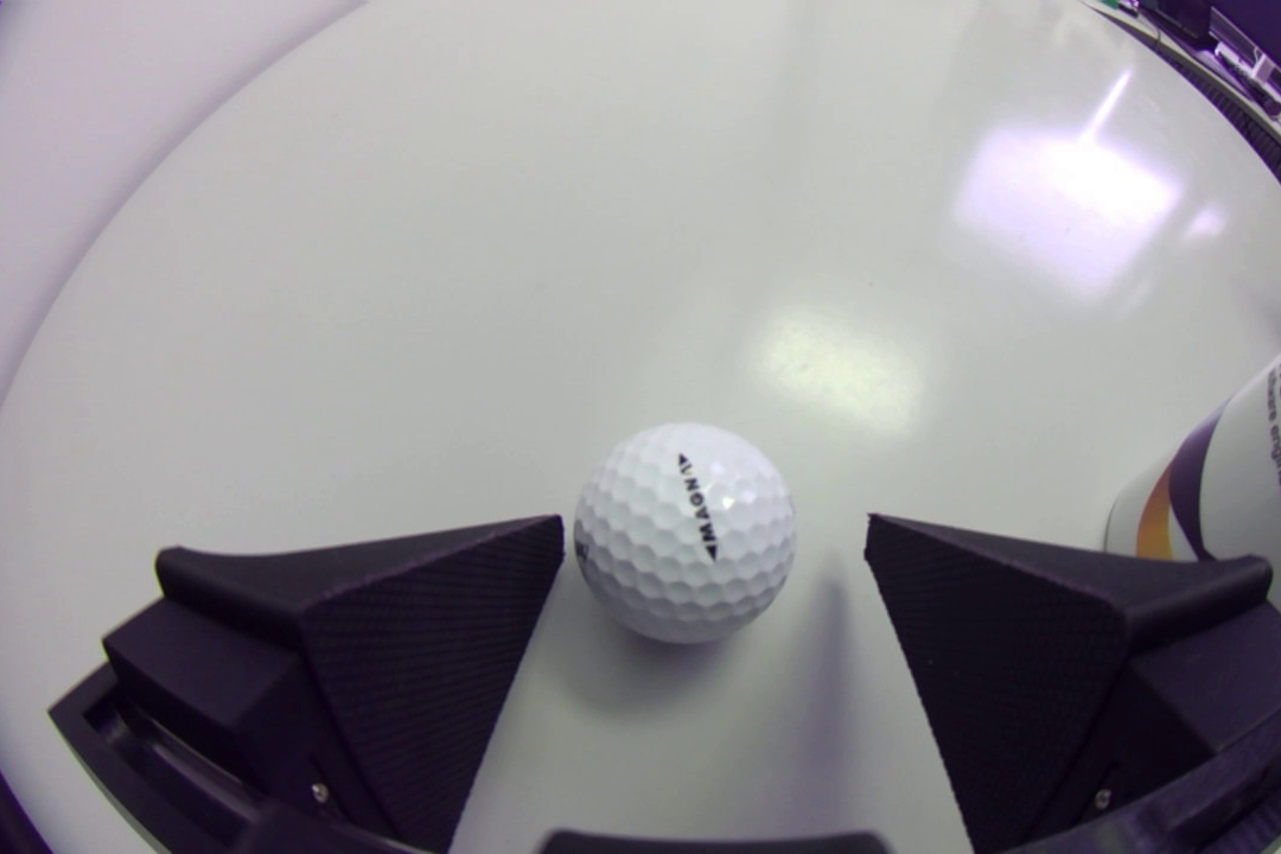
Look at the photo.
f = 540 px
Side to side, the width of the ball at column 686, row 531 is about 4.0 centimetres.
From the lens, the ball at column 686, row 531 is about 8.5 centimetres away.
